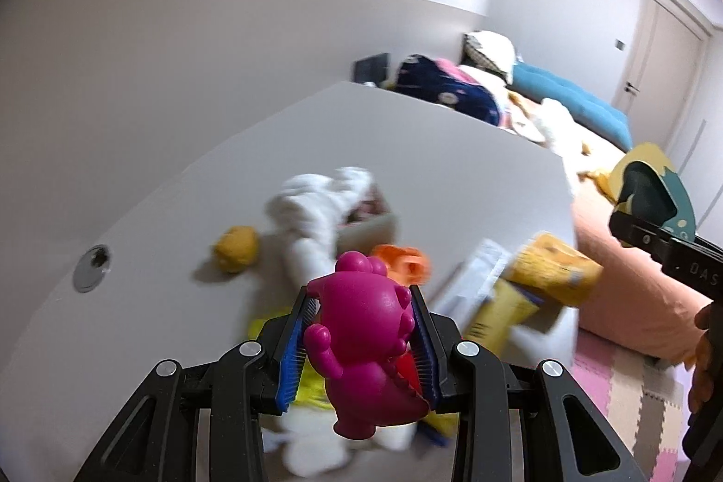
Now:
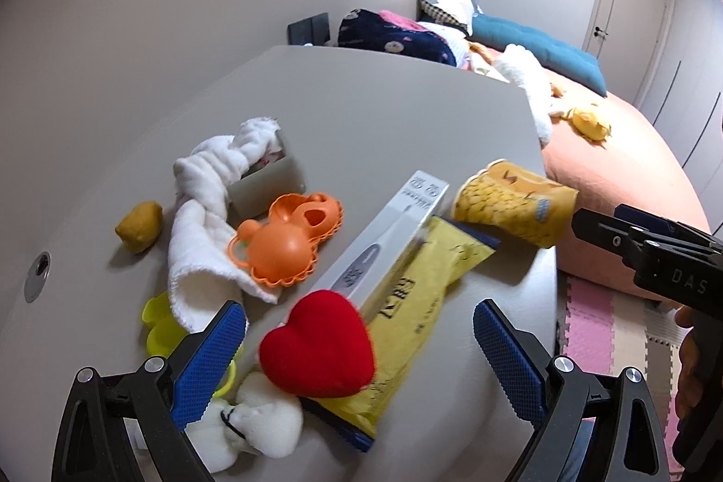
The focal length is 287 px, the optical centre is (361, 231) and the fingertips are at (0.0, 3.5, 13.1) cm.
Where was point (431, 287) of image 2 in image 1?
[498, 331]
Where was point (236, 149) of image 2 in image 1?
[335, 194]
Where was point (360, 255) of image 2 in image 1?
[447, 303]
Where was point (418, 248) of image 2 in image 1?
[486, 301]
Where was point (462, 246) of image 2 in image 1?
[517, 303]
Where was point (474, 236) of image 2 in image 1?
[524, 295]
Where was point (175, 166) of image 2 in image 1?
[287, 203]
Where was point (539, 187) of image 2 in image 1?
[573, 259]
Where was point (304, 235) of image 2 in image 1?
[404, 281]
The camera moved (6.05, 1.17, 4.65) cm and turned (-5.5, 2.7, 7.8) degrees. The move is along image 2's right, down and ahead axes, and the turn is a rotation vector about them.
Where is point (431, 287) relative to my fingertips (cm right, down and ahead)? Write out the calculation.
In image 1: (498, 331)
Lens distortion: too large to triangulate
Depth by eye ≈ 14.0 cm
Right of the camera ≈ 3.6 cm
Down from the camera ≈ 2.8 cm
Offset = (right, down, depth) − fingertips = (3.6, 2.8, 14.0) − (0.0, 3.5, 13.1) = (3.6, -0.7, 0.9) cm
Would closing now pinch that exact spot? maybe
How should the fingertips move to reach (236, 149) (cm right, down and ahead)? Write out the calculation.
In image 1: (335, 194)
Lens distortion: too large to triangulate
Depth by eye ≈ 20.6 cm
Right of the camera ≈ -9.9 cm
Down from the camera ≈ -6.5 cm
Offset = (right, down, depth) − fingertips = (-9.9, -6.5, 20.6) − (0.0, 3.5, 13.1) = (-9.9, -10.0, 7.5) cm
Would closing now pinch that exact spot? no
